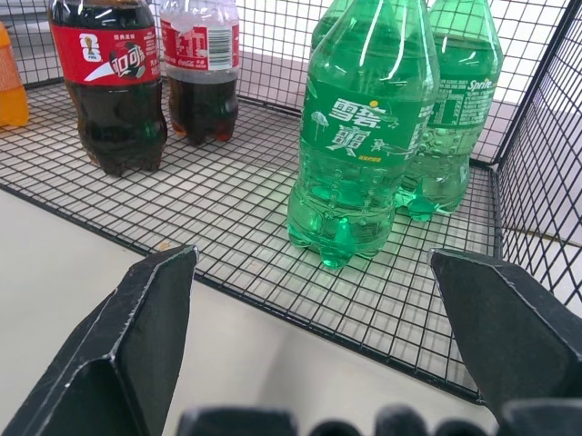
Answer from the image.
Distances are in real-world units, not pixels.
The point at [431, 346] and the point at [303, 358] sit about 6.4 cm from each other.
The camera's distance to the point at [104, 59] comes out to 22.6 cm.
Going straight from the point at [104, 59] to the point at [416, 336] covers 24.5 cm.
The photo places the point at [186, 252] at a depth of 9.5 cm.
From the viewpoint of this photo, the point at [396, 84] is 15.6 cm away.
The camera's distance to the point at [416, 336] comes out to 18.1 cm.
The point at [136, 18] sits 23.0 cm from the camera.
